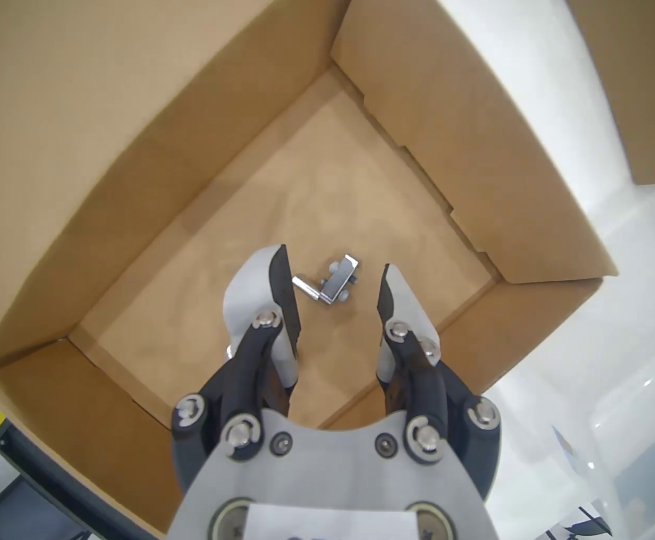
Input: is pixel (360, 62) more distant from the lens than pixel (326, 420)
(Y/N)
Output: N
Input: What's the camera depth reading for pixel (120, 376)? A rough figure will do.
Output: 186 mm
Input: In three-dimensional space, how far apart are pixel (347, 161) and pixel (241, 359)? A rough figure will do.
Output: 147 mm
